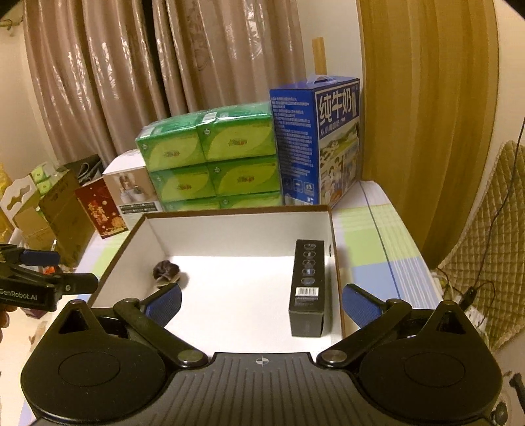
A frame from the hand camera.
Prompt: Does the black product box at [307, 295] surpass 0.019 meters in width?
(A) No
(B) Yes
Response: B

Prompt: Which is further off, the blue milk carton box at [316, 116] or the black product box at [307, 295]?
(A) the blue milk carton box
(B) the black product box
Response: A

